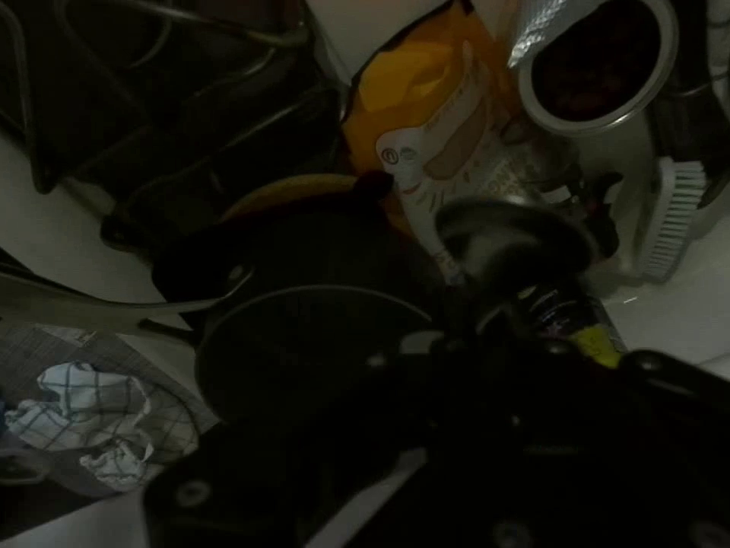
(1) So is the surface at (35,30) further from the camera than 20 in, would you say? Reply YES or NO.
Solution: NO
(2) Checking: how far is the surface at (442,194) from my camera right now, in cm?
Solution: 36.3 cm
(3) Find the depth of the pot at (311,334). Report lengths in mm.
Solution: 323 mm
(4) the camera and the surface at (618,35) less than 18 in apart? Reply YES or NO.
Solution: YES
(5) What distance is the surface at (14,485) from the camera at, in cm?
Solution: 93.0 cm
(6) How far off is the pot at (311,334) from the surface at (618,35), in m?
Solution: 0.246 m
